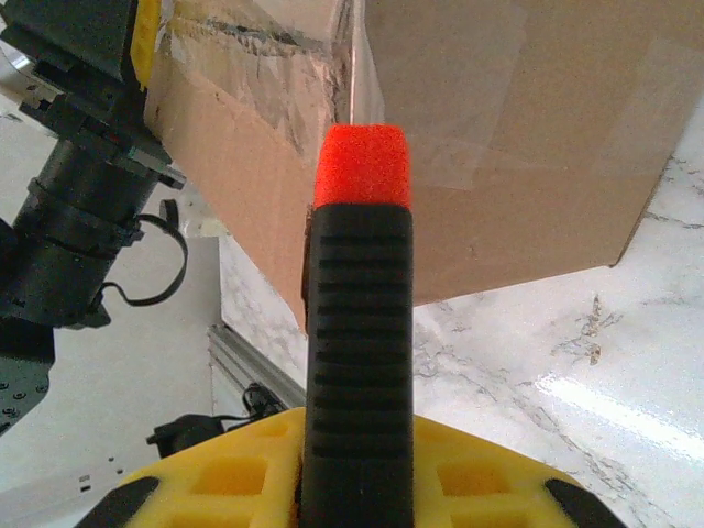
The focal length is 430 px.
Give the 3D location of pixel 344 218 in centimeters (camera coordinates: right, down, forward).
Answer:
(-0.1, -0.7, 6.0)

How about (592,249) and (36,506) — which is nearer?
(592,249)

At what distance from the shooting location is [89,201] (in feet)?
0.78

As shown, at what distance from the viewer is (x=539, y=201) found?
13.9 cm

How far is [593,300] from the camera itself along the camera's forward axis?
0.21 m

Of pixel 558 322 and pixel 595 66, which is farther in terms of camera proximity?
pixel 558 322

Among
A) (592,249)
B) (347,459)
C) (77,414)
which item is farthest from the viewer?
(77,414)

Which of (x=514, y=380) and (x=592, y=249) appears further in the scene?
(x=514, y=380)

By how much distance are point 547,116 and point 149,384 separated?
768 mm

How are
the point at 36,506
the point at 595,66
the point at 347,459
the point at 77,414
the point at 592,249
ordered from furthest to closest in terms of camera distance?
the point at 77,414 > the point at 36,506 > the point at 592,249 > the point at 595,66 > the point at 347,459

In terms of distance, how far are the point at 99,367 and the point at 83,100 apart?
59.8cm

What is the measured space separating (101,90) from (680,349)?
28.4cm

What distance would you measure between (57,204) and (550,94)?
24.3 cm

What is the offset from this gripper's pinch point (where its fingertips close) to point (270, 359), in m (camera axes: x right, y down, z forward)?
(-0.107, 0.083, 0.471)

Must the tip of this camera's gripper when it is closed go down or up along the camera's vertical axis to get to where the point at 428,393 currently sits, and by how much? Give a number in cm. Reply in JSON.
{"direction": "down", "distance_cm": 5.6}

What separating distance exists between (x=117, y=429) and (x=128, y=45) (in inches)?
27.65

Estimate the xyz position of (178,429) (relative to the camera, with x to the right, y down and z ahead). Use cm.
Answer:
(-18.4, 17.3, 45.8)

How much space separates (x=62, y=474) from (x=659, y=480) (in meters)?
0.47

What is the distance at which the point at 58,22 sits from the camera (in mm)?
189

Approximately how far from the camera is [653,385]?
0.19m

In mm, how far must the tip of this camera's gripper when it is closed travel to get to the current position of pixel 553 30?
109

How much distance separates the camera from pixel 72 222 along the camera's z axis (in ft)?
0.78

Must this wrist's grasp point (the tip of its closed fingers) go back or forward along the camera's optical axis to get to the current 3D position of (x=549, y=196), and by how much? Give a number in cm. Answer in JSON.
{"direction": "forward", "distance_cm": 4.8}

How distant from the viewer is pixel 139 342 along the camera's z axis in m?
0.71

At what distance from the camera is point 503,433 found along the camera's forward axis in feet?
0.87

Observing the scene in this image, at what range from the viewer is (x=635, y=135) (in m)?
0.15

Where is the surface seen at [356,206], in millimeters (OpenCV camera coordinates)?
(1, -9, 60)
